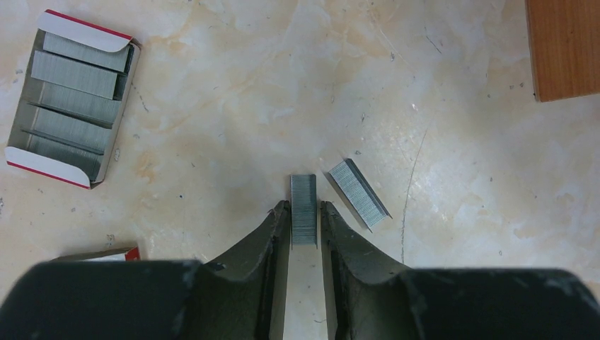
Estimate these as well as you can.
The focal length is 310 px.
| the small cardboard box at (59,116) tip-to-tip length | 2.8 inches |
